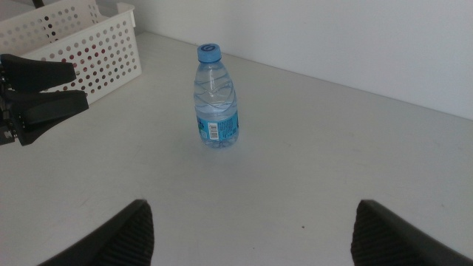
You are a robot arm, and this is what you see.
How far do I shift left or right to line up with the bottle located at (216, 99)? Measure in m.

0.036 m to the left

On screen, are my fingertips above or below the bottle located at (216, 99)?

below

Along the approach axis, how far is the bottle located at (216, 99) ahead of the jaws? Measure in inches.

approx. 14.5 in

